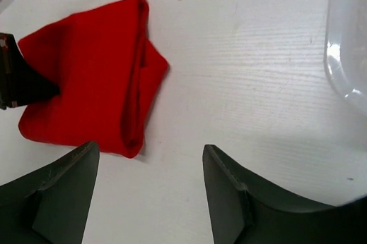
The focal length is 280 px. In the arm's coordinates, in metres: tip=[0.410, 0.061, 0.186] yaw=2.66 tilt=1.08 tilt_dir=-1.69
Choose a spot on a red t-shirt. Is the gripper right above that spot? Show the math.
Red t-shirt: pixel (95, 74)
Where the gripper would land: (245, 148)
Gap right in the image ≈ -0.200 m
Gap up in the image ≈ 0.100 m
Image right, in the arm's axes = (cos(yaw), sin(yaw)) = (cos(2.66), sin(2.66)) = (-0.886, 0.463)
Image up, in the arm's axes = (-sin(yaw), cos(yaw)) = (-0.463, -0.886)
Move = gap right * image right + gap up * image up = -0.200 * (-0.886, 0.463) + 0.100 * (-0.463, -0.886) = (0.131, -0.181) m
Goal = tip + move = (0.410, 0.061) + (0.131, -0.181) = (0.541, -0.120) m
Length of the move = sqrt(0.131^2 + (-0.181)^2) = 0.223 m
Lined up (within 0.02 m)? 0.223 >= 0.02, so no
